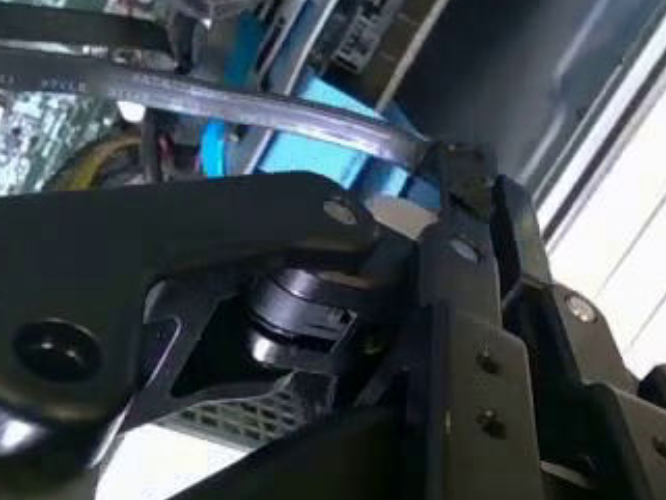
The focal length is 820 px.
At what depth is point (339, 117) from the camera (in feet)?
0.50

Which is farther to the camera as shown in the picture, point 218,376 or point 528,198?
point 528,198

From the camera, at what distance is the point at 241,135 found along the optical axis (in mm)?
229

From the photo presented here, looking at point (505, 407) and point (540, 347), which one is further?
point (540, 347)

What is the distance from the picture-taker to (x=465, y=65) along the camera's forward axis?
28.3cm

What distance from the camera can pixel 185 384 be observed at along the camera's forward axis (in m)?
0.10

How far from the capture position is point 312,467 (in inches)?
3.08

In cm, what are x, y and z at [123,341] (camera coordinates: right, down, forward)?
(-1.9, 0.8, 7.7)

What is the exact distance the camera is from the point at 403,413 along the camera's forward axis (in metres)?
0.09

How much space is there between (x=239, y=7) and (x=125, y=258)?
122 mm

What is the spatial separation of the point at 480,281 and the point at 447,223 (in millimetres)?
17

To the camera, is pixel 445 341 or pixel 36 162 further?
pixel 36 162

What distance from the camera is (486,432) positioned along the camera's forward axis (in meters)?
0.08

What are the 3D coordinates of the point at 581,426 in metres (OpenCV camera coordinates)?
(0.030, 0.021, 0.095)

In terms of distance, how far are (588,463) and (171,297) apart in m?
0.05

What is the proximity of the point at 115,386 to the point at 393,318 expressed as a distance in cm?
4.9

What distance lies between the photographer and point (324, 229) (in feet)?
0.37

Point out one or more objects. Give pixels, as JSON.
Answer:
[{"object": "flat black disk wire", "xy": [152, 77]}]
